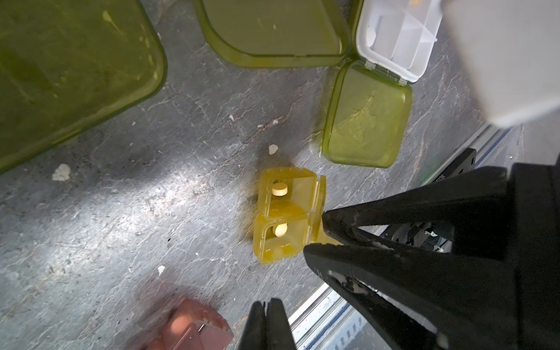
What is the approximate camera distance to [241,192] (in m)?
0.164

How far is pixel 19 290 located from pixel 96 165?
6.2 centimetres

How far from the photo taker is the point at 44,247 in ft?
0.353

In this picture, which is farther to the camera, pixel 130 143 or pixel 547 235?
pixel 130 143

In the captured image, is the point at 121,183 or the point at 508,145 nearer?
the point at 121,183

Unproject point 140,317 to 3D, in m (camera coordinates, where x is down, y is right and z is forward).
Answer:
(0.080, -0.084, 0.146)

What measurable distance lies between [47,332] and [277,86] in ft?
0.566

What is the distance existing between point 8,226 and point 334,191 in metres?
0.202

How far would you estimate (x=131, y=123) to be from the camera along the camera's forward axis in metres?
0.115

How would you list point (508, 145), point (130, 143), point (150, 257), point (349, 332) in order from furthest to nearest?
point (508, 145) > point (349, 332) > point (150, 257) > point (130, 143)

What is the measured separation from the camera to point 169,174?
5.19 inches

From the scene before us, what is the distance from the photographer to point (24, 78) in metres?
0.088

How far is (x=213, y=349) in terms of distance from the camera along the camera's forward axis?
15.4cm

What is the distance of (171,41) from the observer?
0.378ft

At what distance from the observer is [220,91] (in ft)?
0.447

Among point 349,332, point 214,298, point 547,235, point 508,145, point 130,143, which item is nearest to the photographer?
point 547,235

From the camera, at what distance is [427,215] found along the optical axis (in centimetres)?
10.7

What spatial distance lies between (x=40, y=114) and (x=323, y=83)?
0.156 m

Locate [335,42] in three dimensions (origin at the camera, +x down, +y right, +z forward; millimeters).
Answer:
(-56, 25, 116)

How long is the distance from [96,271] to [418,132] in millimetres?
300

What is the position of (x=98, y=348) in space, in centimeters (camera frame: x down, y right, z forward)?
(9.1, -10.2, 13.5)

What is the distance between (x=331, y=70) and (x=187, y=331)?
0.180 metres
